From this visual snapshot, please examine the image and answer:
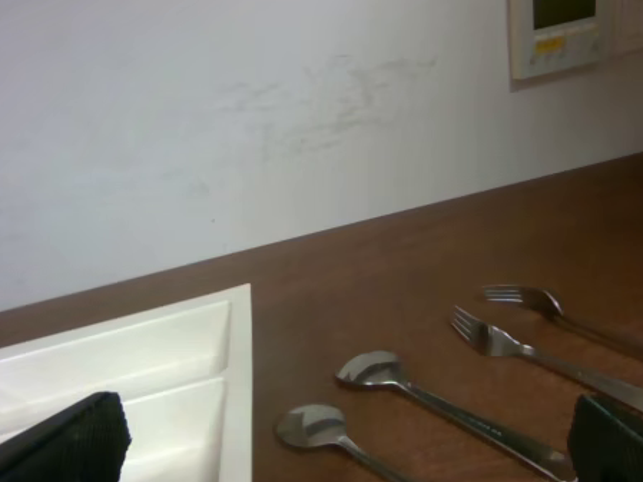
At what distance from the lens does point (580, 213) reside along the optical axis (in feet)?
1.74

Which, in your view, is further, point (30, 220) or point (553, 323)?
point (30, 220)

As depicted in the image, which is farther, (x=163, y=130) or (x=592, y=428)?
(x=163, y=130)

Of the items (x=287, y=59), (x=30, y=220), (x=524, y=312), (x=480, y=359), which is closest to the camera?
(x=480, y=359)

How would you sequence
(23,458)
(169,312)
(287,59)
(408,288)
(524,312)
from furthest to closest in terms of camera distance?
1. (287,59)
2. (408,288)
3. (169,312)
4. (524,312)
5. (23,458)

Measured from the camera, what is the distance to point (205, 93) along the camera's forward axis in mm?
558

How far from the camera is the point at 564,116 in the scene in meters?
0.62

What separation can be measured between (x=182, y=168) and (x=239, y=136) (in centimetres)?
8.2

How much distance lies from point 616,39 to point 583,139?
0.13m

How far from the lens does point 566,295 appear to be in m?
0.40

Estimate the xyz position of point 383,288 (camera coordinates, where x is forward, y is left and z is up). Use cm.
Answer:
(48.0, -6.4, -4.9)

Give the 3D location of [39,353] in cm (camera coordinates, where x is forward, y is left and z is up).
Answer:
(41.4, 24.7, -9.9)

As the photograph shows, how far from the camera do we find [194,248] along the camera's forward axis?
0.63 meters

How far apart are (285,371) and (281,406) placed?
0.04 meters

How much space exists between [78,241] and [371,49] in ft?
1.45

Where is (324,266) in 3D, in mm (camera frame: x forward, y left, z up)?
(551, -4, -31)

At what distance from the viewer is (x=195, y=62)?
54.4 cm

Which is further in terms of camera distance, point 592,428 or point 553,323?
point 553,323

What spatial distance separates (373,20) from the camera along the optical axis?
548mm

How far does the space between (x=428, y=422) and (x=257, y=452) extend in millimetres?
120

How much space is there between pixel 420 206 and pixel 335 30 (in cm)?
25.5

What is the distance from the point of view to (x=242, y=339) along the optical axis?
36.4 cm

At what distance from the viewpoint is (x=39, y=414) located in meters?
0.41
